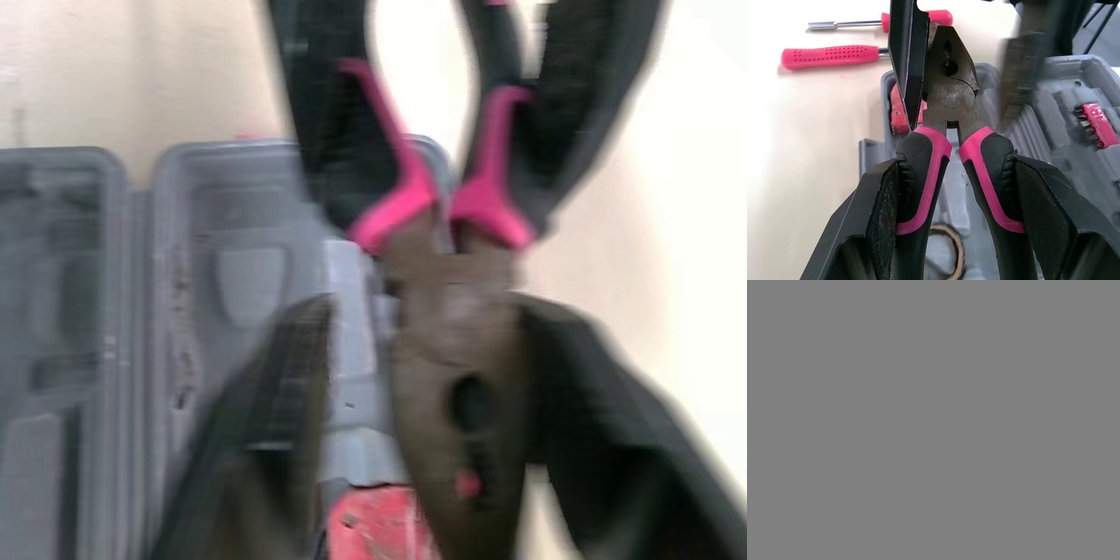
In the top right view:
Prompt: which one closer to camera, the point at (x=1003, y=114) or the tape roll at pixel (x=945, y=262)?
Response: point at (x=1003, y=114)

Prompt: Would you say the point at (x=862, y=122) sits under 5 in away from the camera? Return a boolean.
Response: False

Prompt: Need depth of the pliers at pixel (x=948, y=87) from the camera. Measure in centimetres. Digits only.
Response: 10.6

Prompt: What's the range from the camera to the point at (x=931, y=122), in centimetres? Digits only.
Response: 10.0

